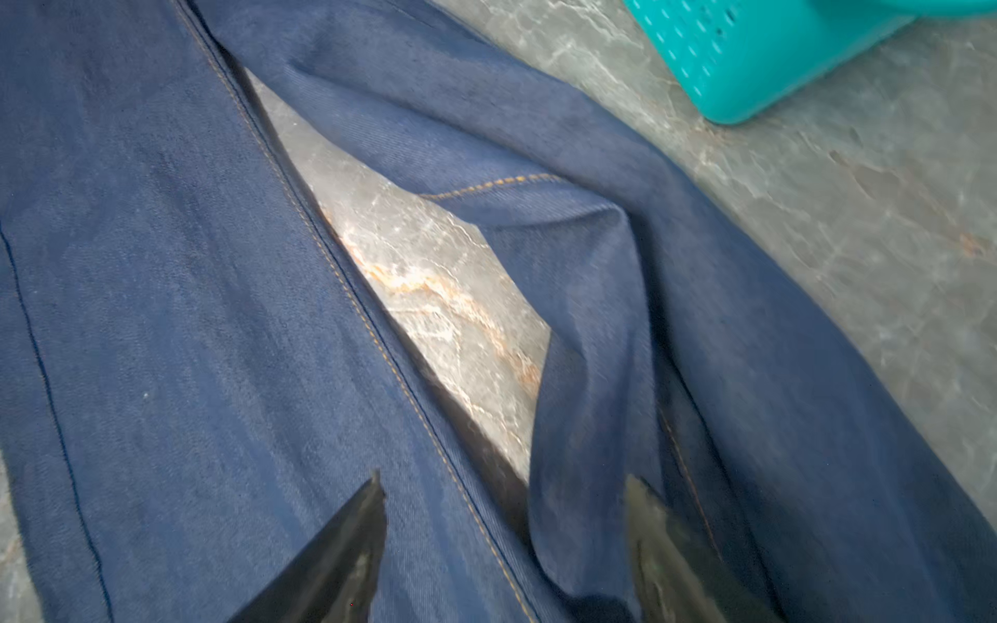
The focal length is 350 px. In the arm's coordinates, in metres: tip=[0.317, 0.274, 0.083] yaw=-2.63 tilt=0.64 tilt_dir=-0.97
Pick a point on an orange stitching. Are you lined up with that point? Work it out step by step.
Orange stitching: at (538, 176)
Spot straight below the gripper: (507, 445)
Error right in the picture ≈ 0.014 m
Error up in the picture ≈ 0.101 m
Picture right, in the arm's axes = (cos(yaw), sin(yaw)) = (cos(-2.63), sin(-2.63)) = (-0.872, -0.490)
Picture up, in the arm's axes = (-sin(yaw), cos(yaw)) = (0.490, -0.872)
Move = error right × picture right + error up × picture up = 0.014 × (-0.872, -0.490) + 0.101 × (0.490, -0.872) = (0.037, -0.095) m
New position = tip + move = (0.317, 0.274) + (0.037, -0.095) = (0.354, 0.179) m
Distance to move = √(0.037² + (-0.095)²) = 0.102 m
Lined up (within 0.02 m)? 0.102 ≥ 0.02, so no
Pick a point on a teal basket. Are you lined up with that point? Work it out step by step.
Teal basket: at (742, 50)
Spot straight below the gripper: (507, 445)
Error right in the picture ≈ 0.091 m
Error up in the picture ≈ 0.142 m
Picture right, in the arm's axes = (cos(yaw), sin(yaw)) = (cos(-2.63), sin(-2.63)) = (-0.872, -0.490)
Picture up, in the arm's axes = (-sin(yaw), cos(yaw)) = (0.490, -0.872)
Move = error right × picture right + error up × picture up = 0.091 × (-0.872, -0.490) + 0.142 × (0.490, -0.872) = (-0.010, -0.168) m
New position = tip + move = (0.317, 0.274) + (-0.010, -0.168) = (0.307, 0.106) m
Distance to move = √((-0.010)² + (-0.168)²) = 0.168 m
Lined up (within 0.02 m)? 0.168 ≥ 0.02, so no
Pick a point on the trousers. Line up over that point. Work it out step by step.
Trousers: at (213, 386)
Spot straight below the gripper: (507, 445)
Error right in the picture ≈ -0.148 m
Error up in the picture ≈ 0.026 m
Picture right, in the arm's axes = (cos(yaw), sin(yaw)) = (cos(-2.63), sin(-2.63)) = (-0.872, -0.490)
Picture up, in the arm's axes = (-sin(yaw), cos(yaw)) = (0.490, -0.872)
Move = error right × picture right + error up × picture up = -0.148 × (-0.872, -0.490) + 0.026 × (0.490, -0.872) = (0.142, 0.050) m
New position = tip + move = (0.317, 0.274) + (0.142, 0.050) = (0.459, 0.324) m
Distance to move = √(0.142² + 0.050²) = 0.151 m
Lined up already (within 0.02 m)? 0.151 ≥ 0.02, so no
